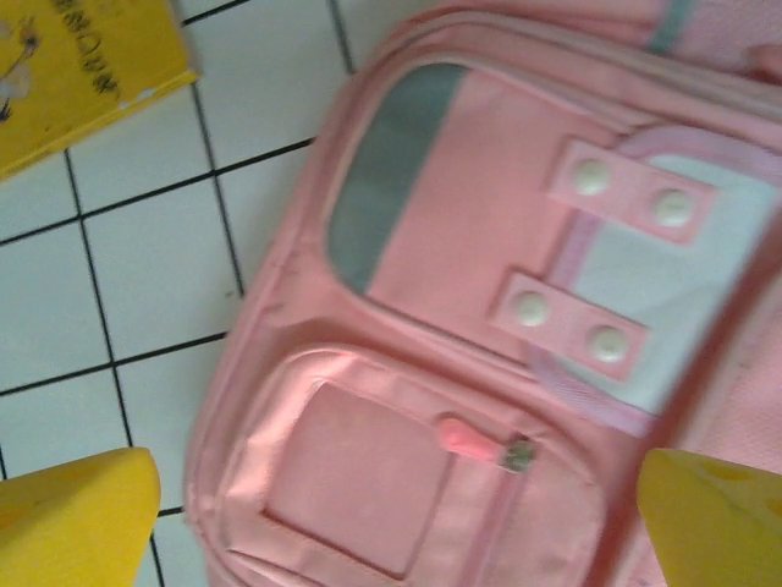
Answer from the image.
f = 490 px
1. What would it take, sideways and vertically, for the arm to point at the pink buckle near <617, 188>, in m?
0.090 right and 0.025 up
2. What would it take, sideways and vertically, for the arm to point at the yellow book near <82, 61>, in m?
0.198 left and 0.071 up
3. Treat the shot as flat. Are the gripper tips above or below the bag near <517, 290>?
below
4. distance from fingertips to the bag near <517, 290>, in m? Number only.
0.131
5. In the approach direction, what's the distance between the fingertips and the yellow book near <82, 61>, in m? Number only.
0.269
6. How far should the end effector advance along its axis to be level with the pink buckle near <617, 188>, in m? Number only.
0.125
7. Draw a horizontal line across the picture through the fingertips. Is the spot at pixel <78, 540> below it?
yes
